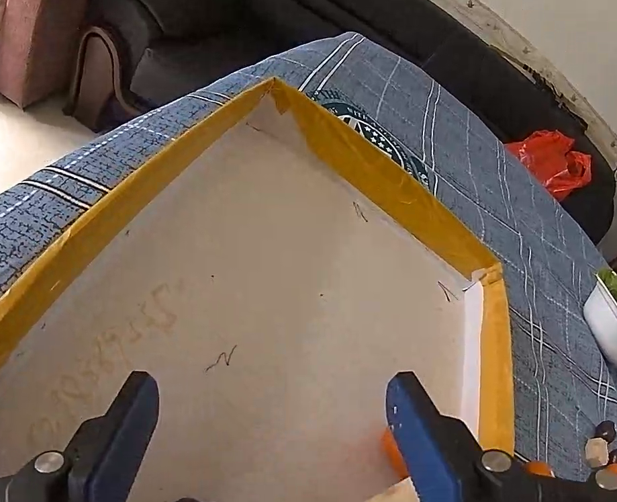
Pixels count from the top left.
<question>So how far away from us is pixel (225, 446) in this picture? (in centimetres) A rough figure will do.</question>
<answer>Looks like 15 cm.</answer>
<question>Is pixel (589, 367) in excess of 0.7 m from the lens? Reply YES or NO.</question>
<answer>NO.</answer>
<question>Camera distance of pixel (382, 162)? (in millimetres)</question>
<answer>Estimated at 294 mm.</answer>
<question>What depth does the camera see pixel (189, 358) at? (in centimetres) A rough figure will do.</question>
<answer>Somewhere near 17 cm.</answer>
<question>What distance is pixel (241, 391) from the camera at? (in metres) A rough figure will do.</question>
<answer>It's roughly 0.17 m from the lens.</answer>
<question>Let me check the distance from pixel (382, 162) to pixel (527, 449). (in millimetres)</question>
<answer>Close to 246 mm.</answer>
